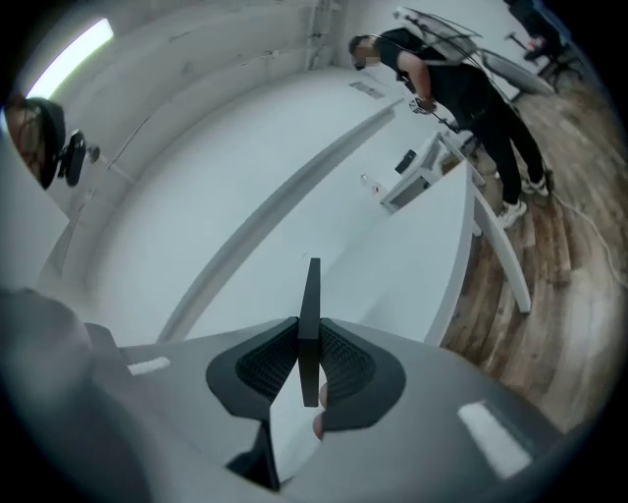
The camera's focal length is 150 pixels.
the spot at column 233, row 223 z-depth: 108.0 cm
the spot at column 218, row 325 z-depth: 103.3 cm
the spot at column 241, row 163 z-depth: 119.0 cm
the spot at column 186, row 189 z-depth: 113.9 cm
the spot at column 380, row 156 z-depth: 136.4 cm
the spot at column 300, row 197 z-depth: 125.0 cm
